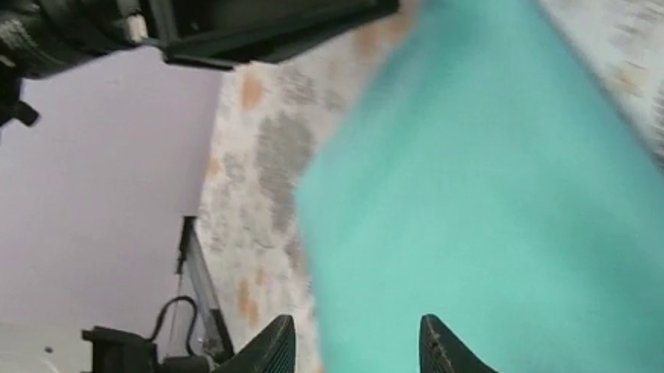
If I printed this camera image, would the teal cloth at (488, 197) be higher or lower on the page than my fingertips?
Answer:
Higher.
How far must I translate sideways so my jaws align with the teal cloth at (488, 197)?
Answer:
5.1 centimeters right.
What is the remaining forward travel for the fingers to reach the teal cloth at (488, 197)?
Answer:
Around 8.9 centimeters.
